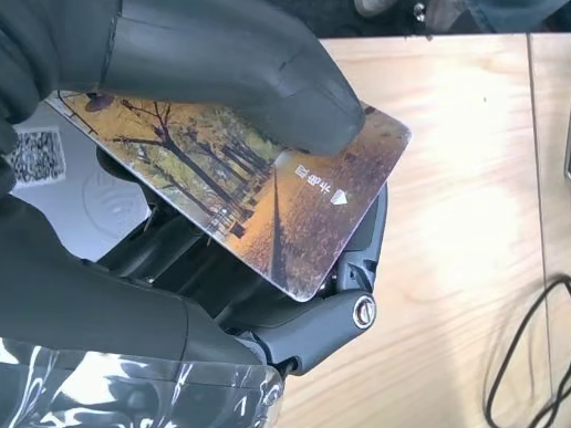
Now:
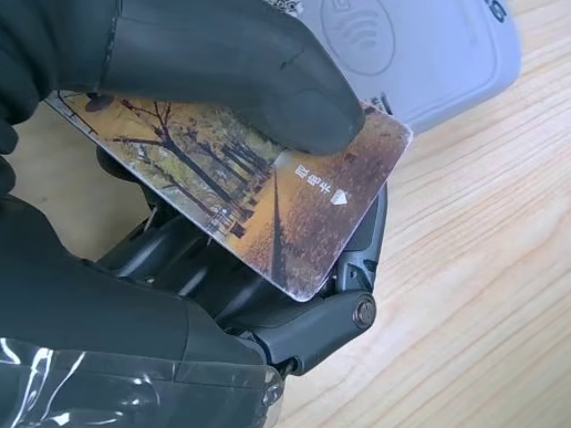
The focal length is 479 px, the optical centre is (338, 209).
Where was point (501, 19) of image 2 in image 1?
hidden
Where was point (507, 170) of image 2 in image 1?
hidden
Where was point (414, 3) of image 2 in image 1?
hidden
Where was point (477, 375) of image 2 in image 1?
out of view
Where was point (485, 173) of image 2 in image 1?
hidden
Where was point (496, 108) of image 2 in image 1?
hidden
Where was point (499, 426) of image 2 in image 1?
out of view
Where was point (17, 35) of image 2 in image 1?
on the gripper
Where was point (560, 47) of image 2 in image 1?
hidden
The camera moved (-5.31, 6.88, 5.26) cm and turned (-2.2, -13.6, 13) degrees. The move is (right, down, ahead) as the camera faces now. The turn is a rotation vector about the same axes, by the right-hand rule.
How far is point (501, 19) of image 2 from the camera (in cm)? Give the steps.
Same point in image 1: hidden, so can't triangulate
Depth: about 20.4 cm
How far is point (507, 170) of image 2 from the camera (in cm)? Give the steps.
Same point in image 1: hidden, so can't triangulate
Depth: about 23.7 cm
